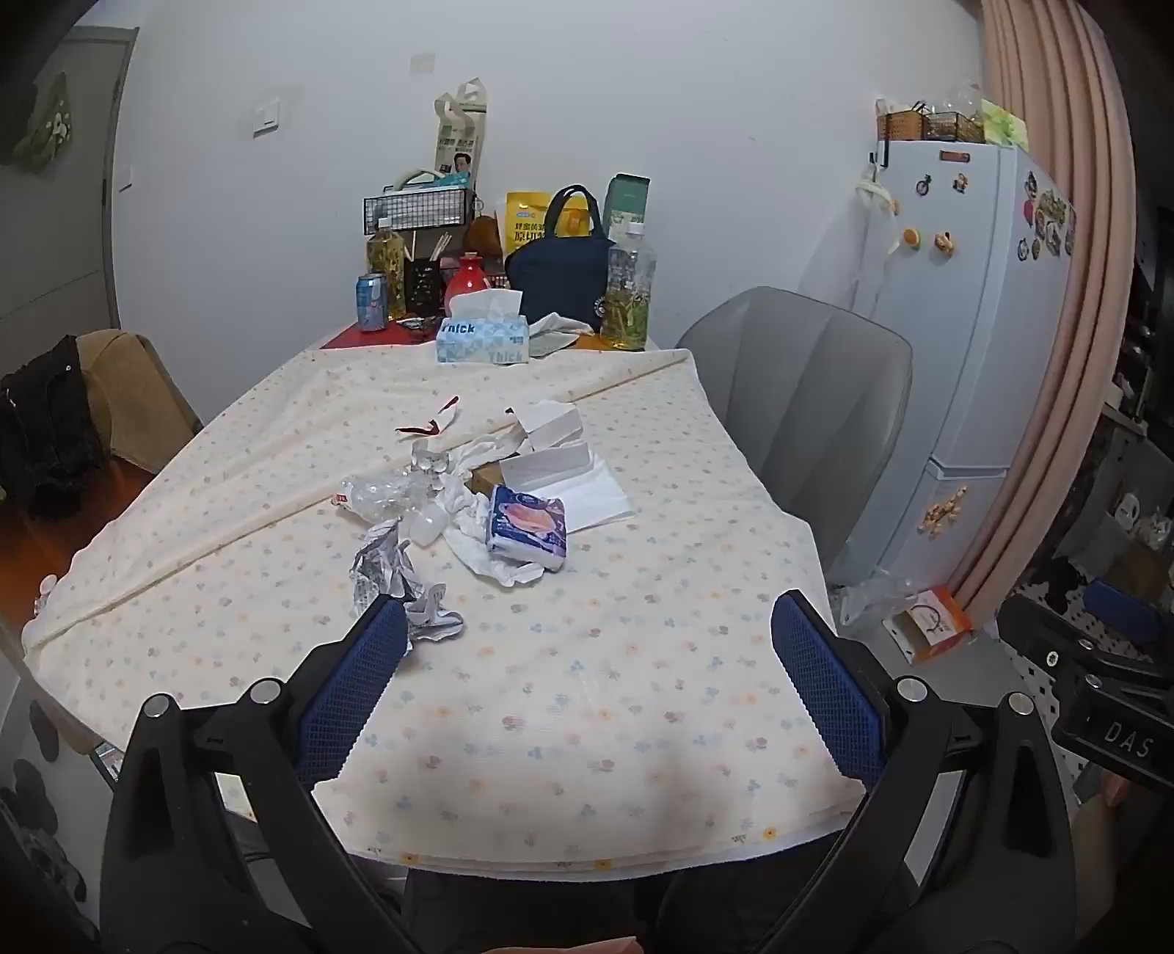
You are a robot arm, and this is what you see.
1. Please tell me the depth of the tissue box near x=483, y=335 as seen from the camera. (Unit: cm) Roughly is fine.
I'd estimate 62 centimetres.
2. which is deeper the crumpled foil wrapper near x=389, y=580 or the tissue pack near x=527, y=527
The farther one is the tissue pack.
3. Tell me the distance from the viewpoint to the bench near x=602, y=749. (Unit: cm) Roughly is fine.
Depth: 20 centimetres.
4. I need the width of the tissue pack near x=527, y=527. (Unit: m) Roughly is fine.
My estimate is 0.06 metres.
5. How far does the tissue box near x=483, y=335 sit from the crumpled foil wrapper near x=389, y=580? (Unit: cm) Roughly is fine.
The distance is about 47 centimetres.
